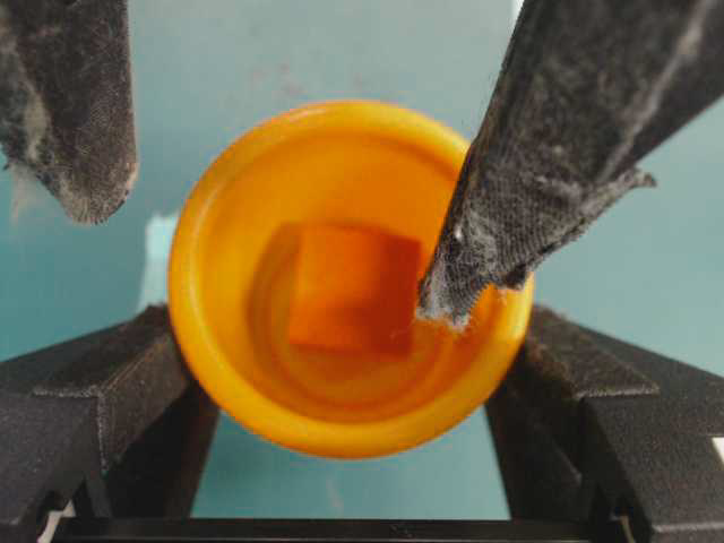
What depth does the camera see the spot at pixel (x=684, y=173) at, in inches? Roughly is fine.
About 8 in.

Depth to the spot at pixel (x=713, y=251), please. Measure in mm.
It's 197 mm away.

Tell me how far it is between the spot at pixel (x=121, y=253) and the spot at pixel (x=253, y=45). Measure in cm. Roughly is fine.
Somewhere around 7 cm.

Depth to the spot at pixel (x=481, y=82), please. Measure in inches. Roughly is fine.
Roughly 8 in from the viewpoint.

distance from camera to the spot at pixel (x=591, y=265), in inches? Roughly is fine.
About 8 in.

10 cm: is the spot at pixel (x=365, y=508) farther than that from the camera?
Yes.

